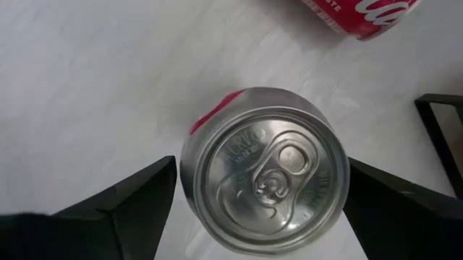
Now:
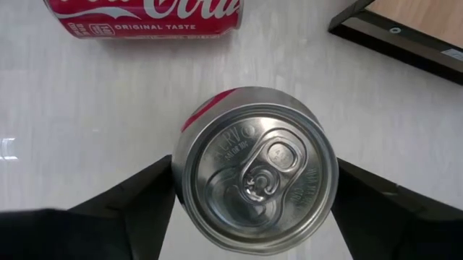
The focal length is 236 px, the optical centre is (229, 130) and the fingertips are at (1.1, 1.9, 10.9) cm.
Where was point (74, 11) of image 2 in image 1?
out of view
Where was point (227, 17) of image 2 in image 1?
[370, 25]
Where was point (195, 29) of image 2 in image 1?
[336, 12]
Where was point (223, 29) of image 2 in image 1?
[354, 31]
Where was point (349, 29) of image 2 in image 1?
[430, 112]
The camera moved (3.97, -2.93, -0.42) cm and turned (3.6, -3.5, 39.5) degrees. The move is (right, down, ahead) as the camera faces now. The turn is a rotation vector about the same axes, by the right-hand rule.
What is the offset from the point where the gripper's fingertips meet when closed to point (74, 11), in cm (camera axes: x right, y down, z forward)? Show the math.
Same point in image 1: out of view, so can't triangulate
Depth by eye ≈ 13.9 cm
Right of the camera ≈ -9.3 cm
Down from the camera ≈ -7.2 cm
Offset = (right, down, depth) − fingertips = (-9.3, -7.2, 13.9) − (1.1, 1.9, 10.9) = (-10.4, -9.1, 3.0) cm
Between the fingers? no
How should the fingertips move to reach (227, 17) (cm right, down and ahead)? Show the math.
Same point in image 1: (370, 25)
Lens distortion: small
Corrected for the turn = (370, 25) rotated by (-3.6, 3.5, -39.5) degrees = (289, -30)
Parallax in x = 289 − 227 = 62 px
Pixels from centre = 289 − 229 = 60 px
Depth = (focal length × move right − pixels from centre × move ahead) ÷ parallax = (236 × 3.97 − 60 × (-0.42)) ÷ 62 = (936.92 − (-25.2)) ÷ 62 = 962.12 ÷ 62 = 15.5 cm
Right of the camera = (x − centre x) × depth ÷ focal length = (227 − 229) × 15.5 ÷ 236 = -0.1 cm
Down from the camera = (y − centre y) × depth ÷ focal length = (17 − 130) × 15.5 ÷ 236 = -7.4 cm
Offset = (right, down, depth) − fingertips = (-0.1, -7.4, 15.5) − (1.1, 1.9, 10.9) = (-1.2, -9.3, 4.6) cm
Between the fingers? no
